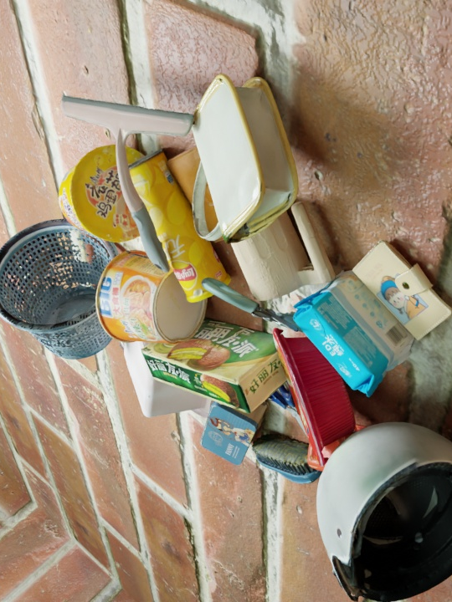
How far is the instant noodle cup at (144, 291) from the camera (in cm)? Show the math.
Edges: (95, 302), (206, 302)
Actual size ≈ 17.2 cm
Apparent size = 206 - 95 = 111 px
Focal length ≈ 770 px
Distance = focal length × actual size / apparent size = 770 × 17.2 / 111 = 119.3 cm
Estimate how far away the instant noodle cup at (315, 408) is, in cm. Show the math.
Edges: (279, 329), (320, 470)
Actual size ≈ 19.6 cm
Apparent size = √((320 - 279)² + (470 - 329)²) = 147 px
Distance = focal length × actual size / apparent size = 770 × 19.6 / 147 = 102.7 cm
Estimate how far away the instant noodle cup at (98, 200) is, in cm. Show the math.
Edges: (95, 147), (121, 242)
Actual size ≈ 14.5 cm
Apparent size = √((121 - 95)² + (242 - 147)²) = 98 px
Distance = focal length × actual size / apparent size = 770 × 14.5 / 98 = 113.9 cm
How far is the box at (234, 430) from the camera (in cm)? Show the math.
Edges: (258, 407), (241, 464)
Actual size ≈ 10.1 cm
Apparent size = √((258 - 241)² + (464 - 407)²) = 59 px
Distance = focal length × actual size / apparent size = 770 × 10.1 / 59 = 131.8 cm
